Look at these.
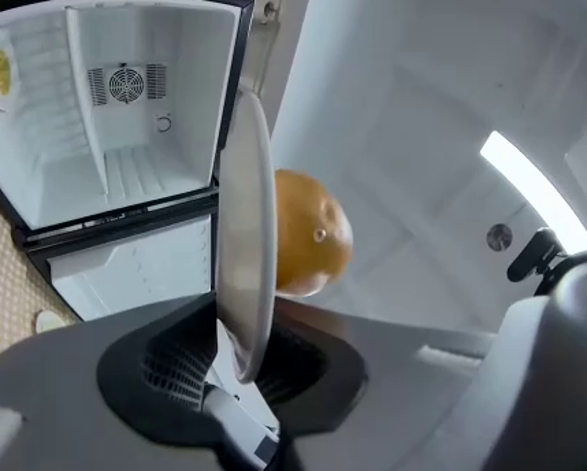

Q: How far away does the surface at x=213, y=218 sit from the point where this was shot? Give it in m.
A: 0.47 m
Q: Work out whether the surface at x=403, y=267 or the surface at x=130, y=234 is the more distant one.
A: the surface at x=403, y=267
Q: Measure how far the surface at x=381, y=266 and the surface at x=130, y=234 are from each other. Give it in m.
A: 3.28 m
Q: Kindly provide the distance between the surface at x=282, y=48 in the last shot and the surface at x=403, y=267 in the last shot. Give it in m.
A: 2.94 m
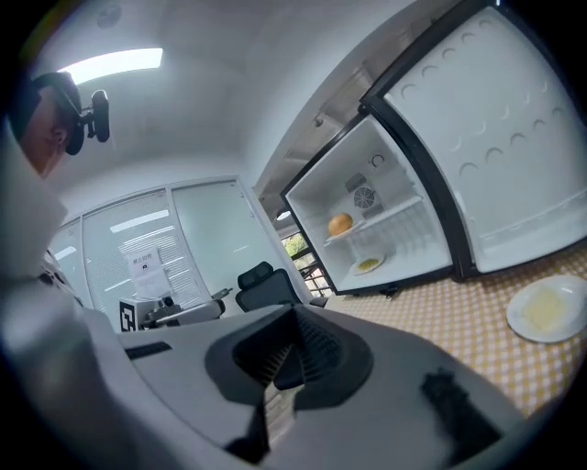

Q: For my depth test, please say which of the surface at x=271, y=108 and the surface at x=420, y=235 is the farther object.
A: the surface at x=271, y=108
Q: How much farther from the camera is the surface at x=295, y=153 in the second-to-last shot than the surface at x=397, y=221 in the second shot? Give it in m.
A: 1.57 m
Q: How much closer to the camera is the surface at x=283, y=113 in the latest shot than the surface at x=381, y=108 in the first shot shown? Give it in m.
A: 0.91 m
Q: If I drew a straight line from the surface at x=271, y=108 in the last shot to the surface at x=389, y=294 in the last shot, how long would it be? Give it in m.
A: 2.04 m
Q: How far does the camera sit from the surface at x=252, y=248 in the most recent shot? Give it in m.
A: 1.62 m
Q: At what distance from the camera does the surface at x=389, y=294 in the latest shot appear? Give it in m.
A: 0.35 m
